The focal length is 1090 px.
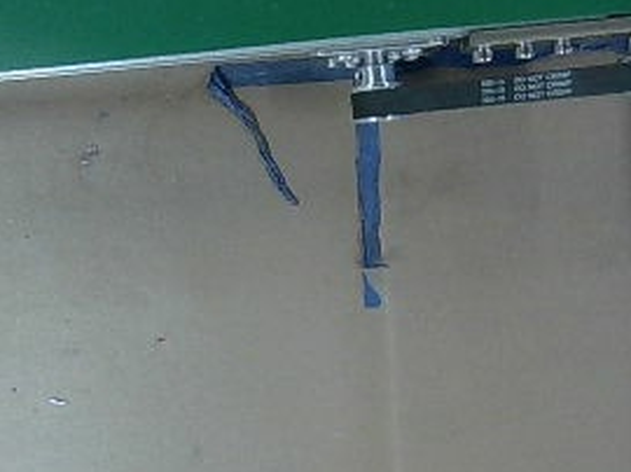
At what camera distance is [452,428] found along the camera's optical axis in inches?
18.54

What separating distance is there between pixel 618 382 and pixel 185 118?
0.22m

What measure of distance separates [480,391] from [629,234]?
9.2cm

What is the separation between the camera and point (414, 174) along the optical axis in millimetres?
463

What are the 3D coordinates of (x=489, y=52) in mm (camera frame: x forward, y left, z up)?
(392, -62, 65)

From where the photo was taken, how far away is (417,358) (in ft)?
1.54

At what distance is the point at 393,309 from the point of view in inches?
18.39

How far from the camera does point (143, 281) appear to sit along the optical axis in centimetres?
46.6

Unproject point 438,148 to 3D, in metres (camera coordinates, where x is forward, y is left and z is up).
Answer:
(0.462, -0.052, 0.037)

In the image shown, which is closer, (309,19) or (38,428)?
(309,19)

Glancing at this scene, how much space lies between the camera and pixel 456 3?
0.39 meters

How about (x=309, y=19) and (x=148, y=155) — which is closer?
(x=309, y=19)

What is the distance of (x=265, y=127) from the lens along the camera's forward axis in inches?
18.14

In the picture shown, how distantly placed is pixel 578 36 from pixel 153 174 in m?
0.18

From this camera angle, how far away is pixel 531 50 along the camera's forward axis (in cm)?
39.4

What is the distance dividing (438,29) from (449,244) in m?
0.11

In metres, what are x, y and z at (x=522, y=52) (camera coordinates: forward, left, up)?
(0.392, -0.073, 0.065)

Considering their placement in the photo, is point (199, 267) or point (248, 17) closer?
point (248, 17)

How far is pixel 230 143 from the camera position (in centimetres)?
46.1

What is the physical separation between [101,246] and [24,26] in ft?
0.36

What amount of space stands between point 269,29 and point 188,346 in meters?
0.15
